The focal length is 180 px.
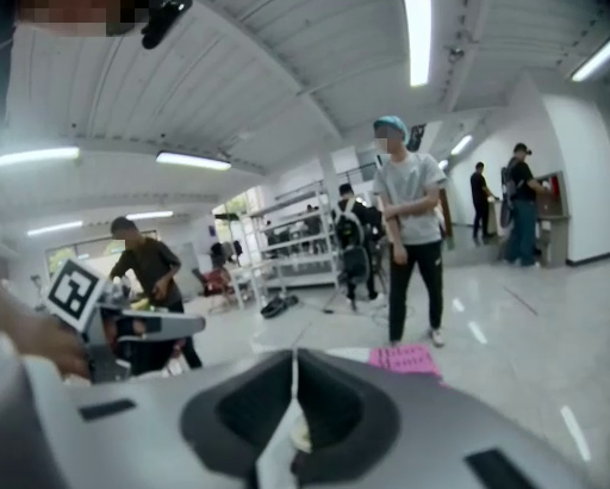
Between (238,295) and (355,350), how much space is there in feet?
9.74

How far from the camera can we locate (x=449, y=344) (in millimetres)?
1063

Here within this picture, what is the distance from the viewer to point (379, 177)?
3.841ft

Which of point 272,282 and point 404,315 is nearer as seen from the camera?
point 404,315

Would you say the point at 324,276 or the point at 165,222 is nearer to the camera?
the point at 324,276

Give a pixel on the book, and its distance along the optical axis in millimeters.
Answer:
(405, 360), 354 millimeters

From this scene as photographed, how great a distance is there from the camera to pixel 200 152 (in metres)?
2.60

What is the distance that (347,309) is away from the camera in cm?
217.4

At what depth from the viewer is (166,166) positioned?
8.385 feet

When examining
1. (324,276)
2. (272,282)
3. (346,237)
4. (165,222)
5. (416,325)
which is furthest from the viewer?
(165,222)

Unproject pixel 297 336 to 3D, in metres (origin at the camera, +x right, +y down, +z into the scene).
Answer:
(-0.078, 1.000, 1.778)

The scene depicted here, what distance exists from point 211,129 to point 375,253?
297.6 cm

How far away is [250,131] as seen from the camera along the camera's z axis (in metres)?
2.22

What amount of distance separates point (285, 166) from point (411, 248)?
341.7 centimetres

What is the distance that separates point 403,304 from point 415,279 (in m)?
1.68

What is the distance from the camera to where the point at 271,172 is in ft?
13.12

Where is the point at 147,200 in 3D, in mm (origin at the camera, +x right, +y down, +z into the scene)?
(-3548, -1075, 3202)

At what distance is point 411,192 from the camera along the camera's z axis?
103.5cm
